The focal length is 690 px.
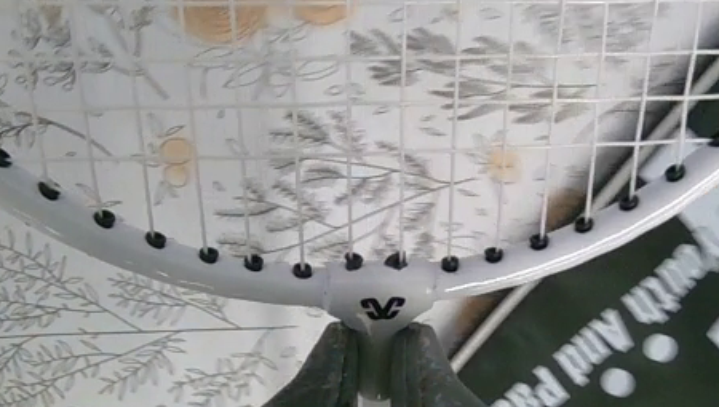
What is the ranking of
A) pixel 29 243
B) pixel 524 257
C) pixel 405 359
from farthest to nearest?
pixel 29 243 > pixel 524 257 > pixel 405 359

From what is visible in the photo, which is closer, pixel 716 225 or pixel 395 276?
pixel 395 276

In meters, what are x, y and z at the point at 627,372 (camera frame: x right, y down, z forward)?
(0.119, 0.075, 0.293)

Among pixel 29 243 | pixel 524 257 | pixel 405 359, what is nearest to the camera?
pixel 405 359

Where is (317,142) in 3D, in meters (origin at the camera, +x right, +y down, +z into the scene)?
(-0.017, -0.025, 0.293)

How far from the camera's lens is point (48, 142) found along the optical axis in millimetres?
280

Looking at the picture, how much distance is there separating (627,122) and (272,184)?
161mm

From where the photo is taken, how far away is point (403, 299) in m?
0.127

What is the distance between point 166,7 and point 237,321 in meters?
0.131

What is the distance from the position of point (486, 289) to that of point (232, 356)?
0.183 metres

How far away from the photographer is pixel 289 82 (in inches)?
11.42

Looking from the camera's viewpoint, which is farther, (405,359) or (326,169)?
(326,169)

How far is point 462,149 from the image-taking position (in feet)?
0.985

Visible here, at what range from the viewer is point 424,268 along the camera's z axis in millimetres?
130

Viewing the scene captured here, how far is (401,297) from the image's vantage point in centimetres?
12.7

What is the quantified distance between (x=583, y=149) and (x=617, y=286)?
6.3cm

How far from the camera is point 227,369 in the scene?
0.294 meters

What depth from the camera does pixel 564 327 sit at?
0.953 feet

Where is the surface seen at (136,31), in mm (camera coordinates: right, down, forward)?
(-88, -68, 282)

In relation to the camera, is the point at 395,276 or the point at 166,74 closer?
the point at 395,276

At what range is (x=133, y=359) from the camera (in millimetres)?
289

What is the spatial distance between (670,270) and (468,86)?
119 millimetres

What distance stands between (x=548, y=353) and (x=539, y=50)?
0.132 meters
